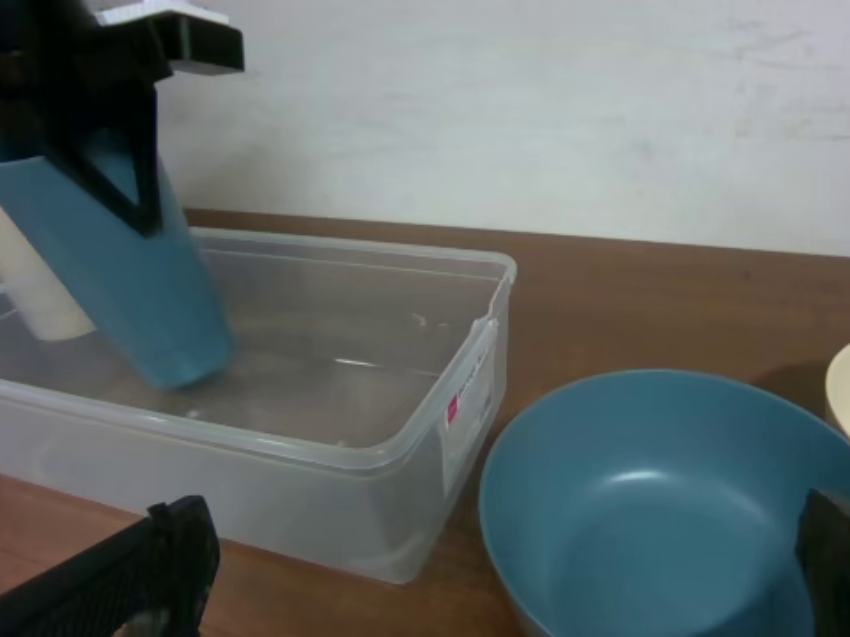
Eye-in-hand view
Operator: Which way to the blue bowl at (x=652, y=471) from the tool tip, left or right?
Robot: right
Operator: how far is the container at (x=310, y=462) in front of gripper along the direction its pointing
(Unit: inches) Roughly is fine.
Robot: about 4 in
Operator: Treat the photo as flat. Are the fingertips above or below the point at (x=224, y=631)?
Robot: above
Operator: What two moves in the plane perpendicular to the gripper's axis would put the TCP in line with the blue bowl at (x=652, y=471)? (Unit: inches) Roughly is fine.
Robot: 3 in to the right, then 5 in down
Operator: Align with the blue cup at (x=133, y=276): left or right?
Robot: left
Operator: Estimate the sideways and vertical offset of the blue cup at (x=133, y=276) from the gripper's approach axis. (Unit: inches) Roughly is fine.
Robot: 9 in to the left, then 2 in down
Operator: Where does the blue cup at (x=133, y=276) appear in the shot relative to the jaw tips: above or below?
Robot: above
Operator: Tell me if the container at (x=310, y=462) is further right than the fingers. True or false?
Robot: false
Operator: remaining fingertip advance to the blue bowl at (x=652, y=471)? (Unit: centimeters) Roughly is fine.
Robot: about 18 cm
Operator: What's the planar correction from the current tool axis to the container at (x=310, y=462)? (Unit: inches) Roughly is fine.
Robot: 3 in to the left, then 3 in down
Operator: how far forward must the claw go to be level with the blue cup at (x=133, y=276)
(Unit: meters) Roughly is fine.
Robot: about 0.25 m
